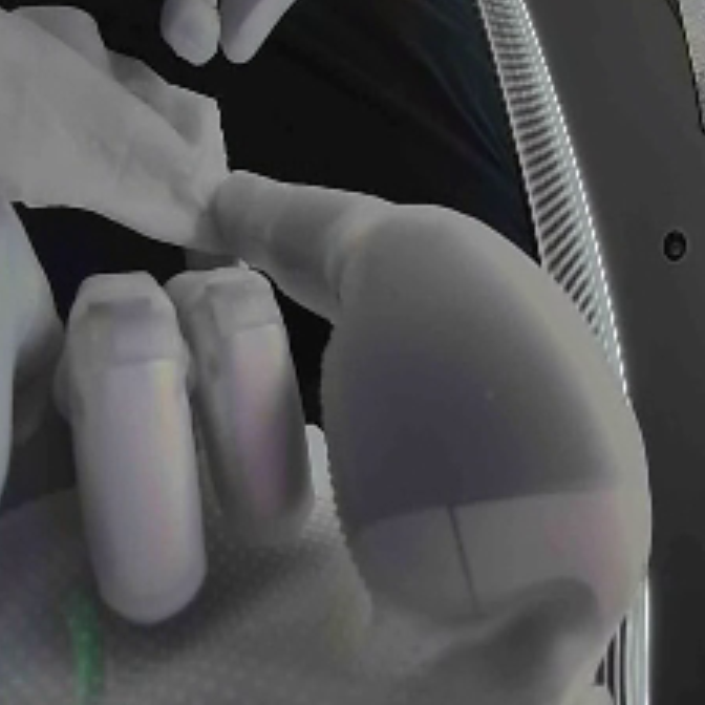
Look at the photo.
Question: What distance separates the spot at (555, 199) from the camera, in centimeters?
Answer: 141.7

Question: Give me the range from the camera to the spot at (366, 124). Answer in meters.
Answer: 0.980

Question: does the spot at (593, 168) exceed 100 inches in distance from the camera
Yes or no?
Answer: No.

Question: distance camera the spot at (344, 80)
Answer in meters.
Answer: 0.954

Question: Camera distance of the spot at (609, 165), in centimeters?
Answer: 128.9

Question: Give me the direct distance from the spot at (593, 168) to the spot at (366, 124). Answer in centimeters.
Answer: 91.9

